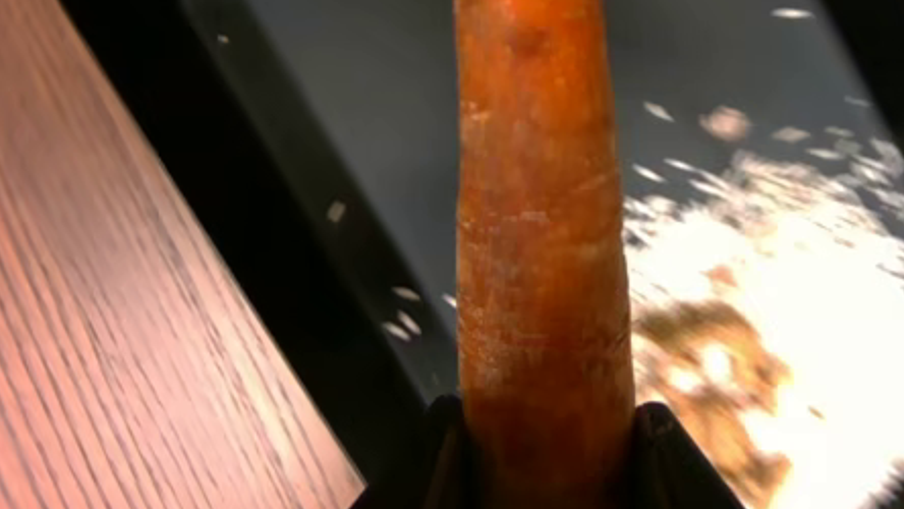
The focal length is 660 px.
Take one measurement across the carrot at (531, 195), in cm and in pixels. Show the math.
True size: about 2.2 cm
Edge pixels: (460, 199), (619, 192)
Apparent size = sqrt((619 - 460)^2 + (199 - 192)^2) = 159 px
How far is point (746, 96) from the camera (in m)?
0.199
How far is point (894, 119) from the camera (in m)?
0.196
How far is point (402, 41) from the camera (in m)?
0.198
